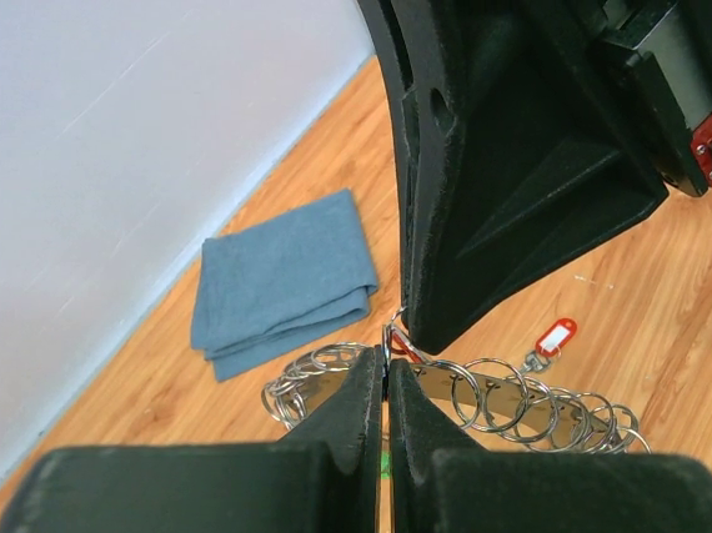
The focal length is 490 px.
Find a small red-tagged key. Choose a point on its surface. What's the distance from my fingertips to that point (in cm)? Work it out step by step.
Where the fingertips would meet: pixel (386, 364), depth ≈ 14.9 cm
Small red-tagged key: pixel (562, 331), depth ≈ 48.4 cm
Ahead = object depth - fingertip depth = 48.4 - 14.9 = 33.5 cm
Right of the fingertips ≈ 17.3 cm
Down from the fingertips ≈ 0.9 cm
Distance = sqrt(ahead^2 + right^2 + down^2) = sqrt(33.5^2 + 17.3^2 + 0.9^2) = 37.7 cm
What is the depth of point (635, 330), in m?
0.461
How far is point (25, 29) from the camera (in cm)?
52.8
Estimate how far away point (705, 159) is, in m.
0.106
